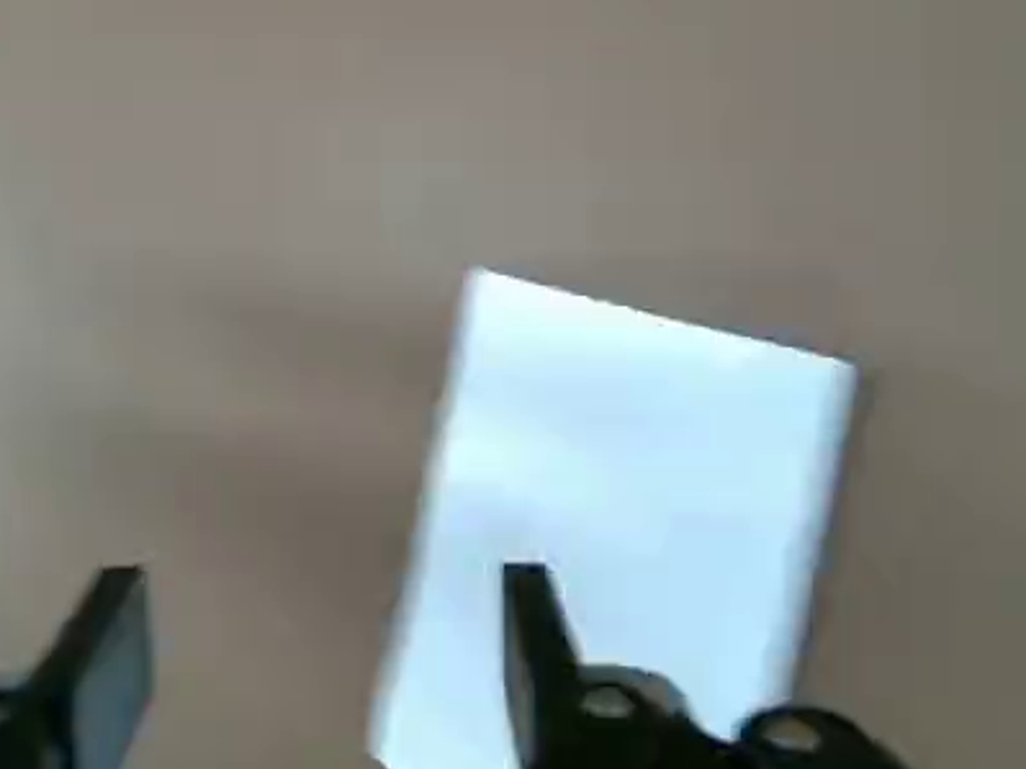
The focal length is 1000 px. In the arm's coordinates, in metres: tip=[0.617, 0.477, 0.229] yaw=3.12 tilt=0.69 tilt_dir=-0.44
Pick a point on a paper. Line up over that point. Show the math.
Paper: pixel (641, 477)
Where the gripper would land: (768, 485)
Offset right in the picture ≈ -0.045 m
Offset up in the picture ≈ 0.002 m
Picture right, in the arm's axes = (cos(yaw), sin(yaw)) = (cos(3.12), sin(3.12)) = (-1.000, 0.022)
Picture up, in the arm's axes = (-sin(yaw), cos(yaw)) = (-0.022, -1.000)
Move = offset right * picture right + offset up * picture up = -0.045 * (-1.000, 0.022) + 0.002 * (-0.022, -1.000) = (0.045, -0.003) m
Goal = tip + move = (0.617, 0.477) + (0.045, -0.003) = (0.662, 0.474) m
Length of the move = sqrt(0.045^2 + (-0.003)^2) = 0.045 m
Lined up already (within 0.02 m)? 0.045 >= 0.02, so no
